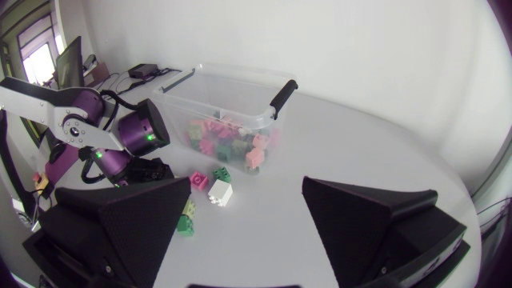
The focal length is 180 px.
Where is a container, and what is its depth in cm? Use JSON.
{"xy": [221, 101], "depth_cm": 50.7}
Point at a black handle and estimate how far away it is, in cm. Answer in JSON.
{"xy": [278, 102], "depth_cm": 28.1}
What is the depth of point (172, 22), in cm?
76.1
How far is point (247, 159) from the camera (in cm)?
35.8
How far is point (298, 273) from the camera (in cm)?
23.0
